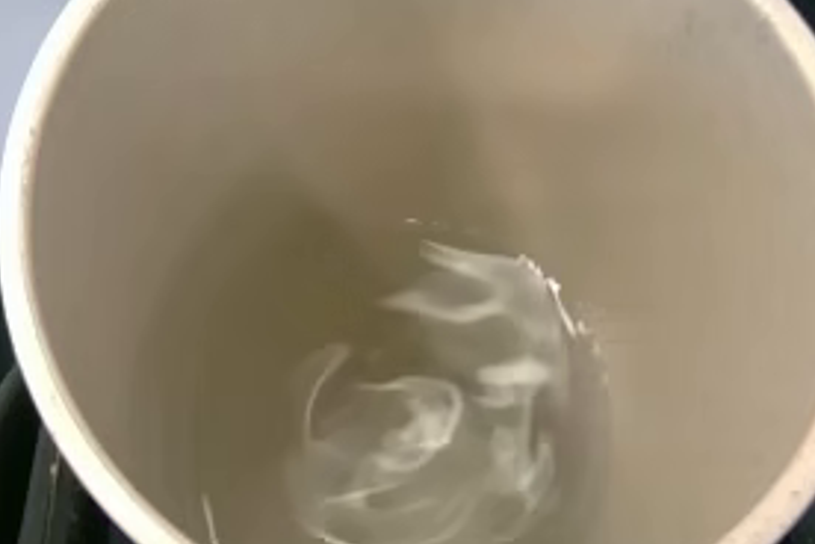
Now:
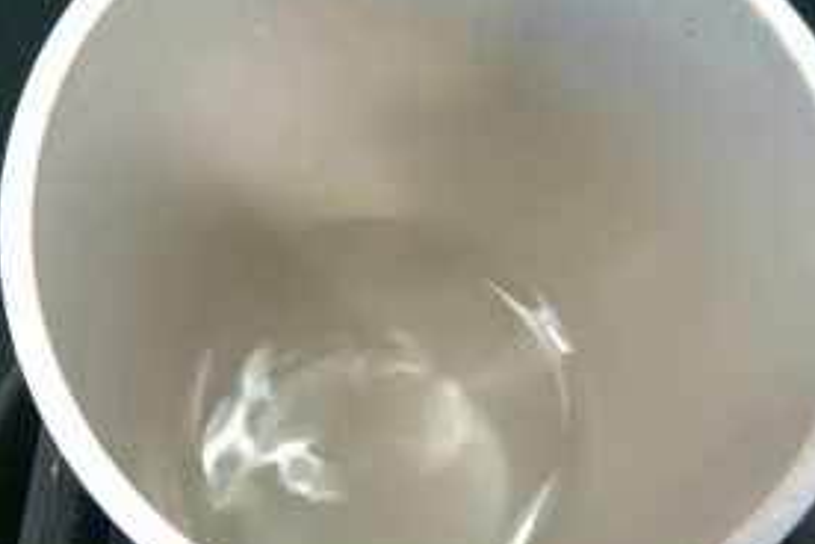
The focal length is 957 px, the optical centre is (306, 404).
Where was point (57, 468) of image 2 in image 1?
on the gripper
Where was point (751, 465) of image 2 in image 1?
on the gripper
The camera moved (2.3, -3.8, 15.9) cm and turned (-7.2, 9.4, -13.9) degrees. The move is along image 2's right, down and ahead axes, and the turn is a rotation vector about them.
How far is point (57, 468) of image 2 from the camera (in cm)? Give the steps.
In image 1: it moves with the camera, so can't triangulate
Depth ≈ 9.3 cm
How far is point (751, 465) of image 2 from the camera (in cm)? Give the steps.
In image 1: it moves with the camera, so can't triangulate
Depth ≈ 8.6 cm
